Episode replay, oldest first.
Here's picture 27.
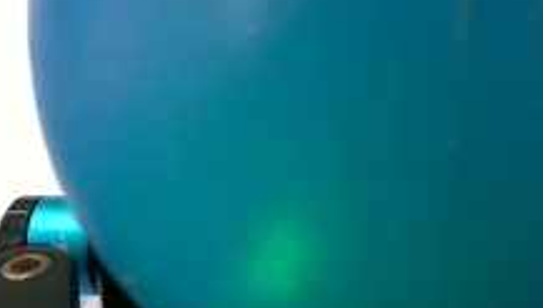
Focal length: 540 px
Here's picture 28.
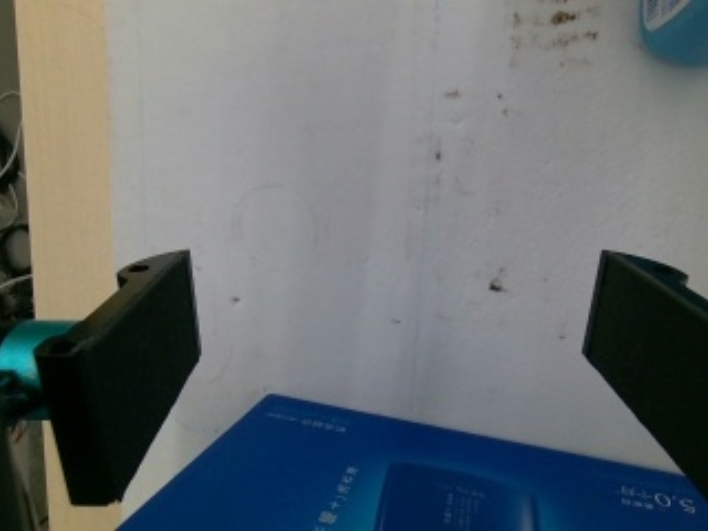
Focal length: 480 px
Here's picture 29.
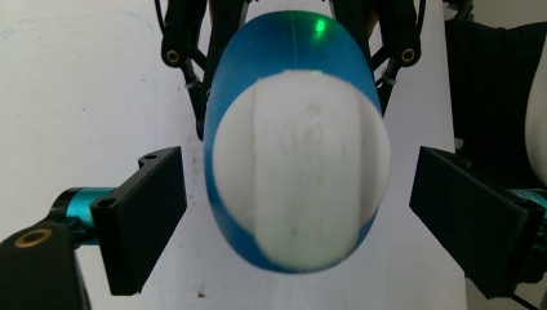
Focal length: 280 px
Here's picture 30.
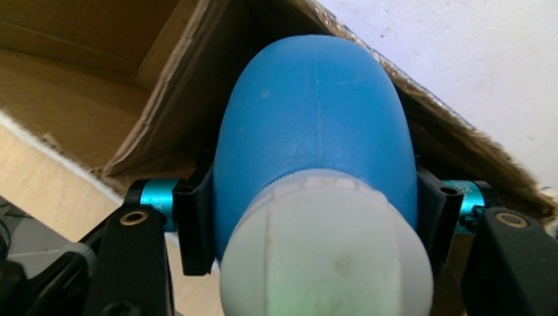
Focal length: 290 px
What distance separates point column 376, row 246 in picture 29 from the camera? 27.0 cm
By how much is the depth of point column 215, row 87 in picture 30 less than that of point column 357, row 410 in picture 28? 12.0 cm
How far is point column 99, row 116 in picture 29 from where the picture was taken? 29.2 cm
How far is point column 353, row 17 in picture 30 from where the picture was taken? 24.8 cm
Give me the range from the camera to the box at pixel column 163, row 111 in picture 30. 11.6 cm
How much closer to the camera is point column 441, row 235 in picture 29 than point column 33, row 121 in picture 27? 15.6 cm
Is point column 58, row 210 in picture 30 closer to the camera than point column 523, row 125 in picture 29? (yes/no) yes
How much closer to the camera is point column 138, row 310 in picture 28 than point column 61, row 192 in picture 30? 23.6 cm
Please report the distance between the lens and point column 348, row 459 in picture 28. 23.3 cm
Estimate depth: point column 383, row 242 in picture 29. 27.0 cm
